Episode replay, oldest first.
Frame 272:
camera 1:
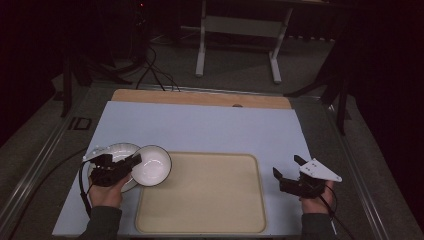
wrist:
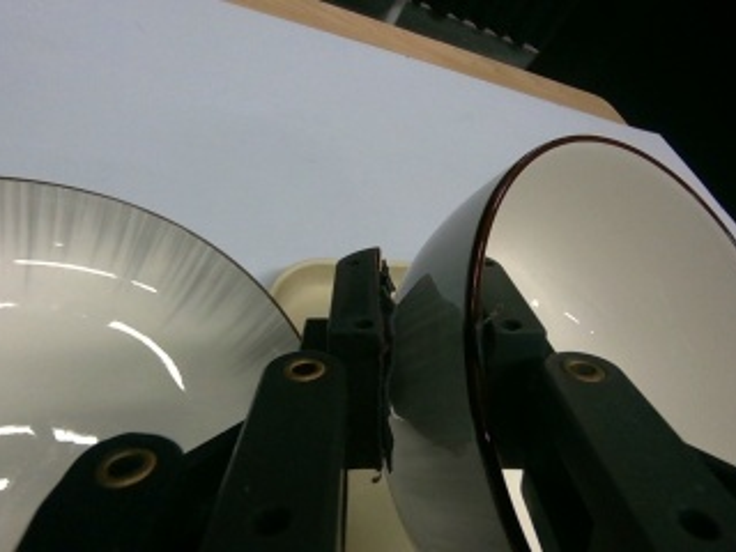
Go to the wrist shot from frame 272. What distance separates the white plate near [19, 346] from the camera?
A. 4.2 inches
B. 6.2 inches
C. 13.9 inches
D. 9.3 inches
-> B
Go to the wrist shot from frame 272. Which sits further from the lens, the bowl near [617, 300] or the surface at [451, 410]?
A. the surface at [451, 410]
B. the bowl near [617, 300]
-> B
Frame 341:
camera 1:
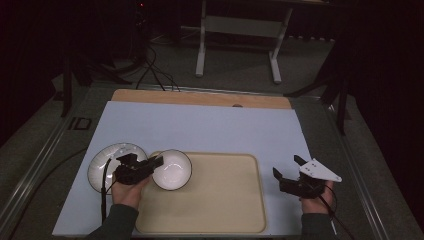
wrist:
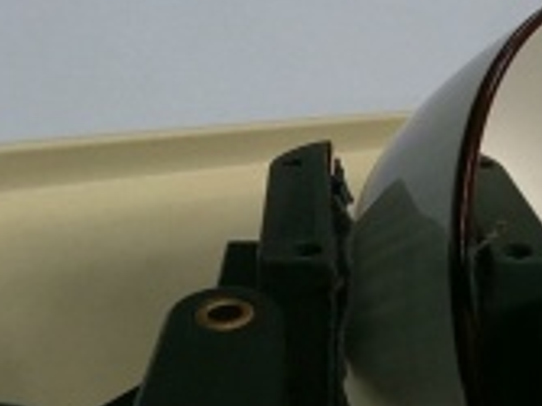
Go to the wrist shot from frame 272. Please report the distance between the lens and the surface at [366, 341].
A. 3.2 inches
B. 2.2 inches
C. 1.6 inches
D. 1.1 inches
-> A
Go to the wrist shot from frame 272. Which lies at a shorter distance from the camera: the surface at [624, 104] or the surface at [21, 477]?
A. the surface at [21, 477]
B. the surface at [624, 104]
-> A
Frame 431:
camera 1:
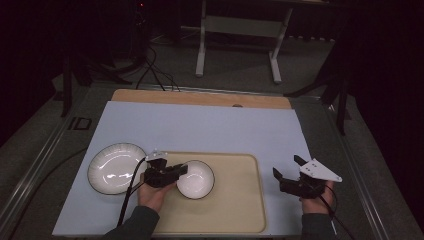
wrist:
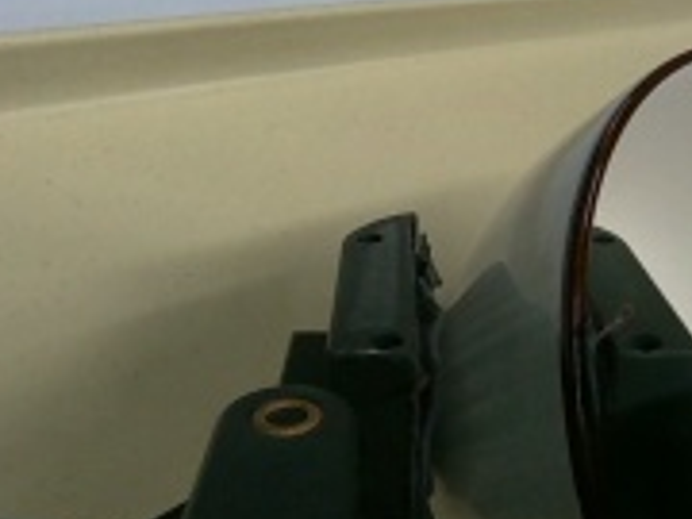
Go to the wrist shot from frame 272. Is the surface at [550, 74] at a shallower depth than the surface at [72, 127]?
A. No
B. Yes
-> A
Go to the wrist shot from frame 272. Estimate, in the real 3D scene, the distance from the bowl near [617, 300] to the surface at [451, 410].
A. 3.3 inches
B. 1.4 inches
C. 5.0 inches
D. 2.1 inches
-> C
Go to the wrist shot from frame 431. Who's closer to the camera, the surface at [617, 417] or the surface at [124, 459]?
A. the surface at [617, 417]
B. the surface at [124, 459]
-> A
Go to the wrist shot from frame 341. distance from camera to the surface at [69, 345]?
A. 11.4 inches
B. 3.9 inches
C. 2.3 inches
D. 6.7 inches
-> D
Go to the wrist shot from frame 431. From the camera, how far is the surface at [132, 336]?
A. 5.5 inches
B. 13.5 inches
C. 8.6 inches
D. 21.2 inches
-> A
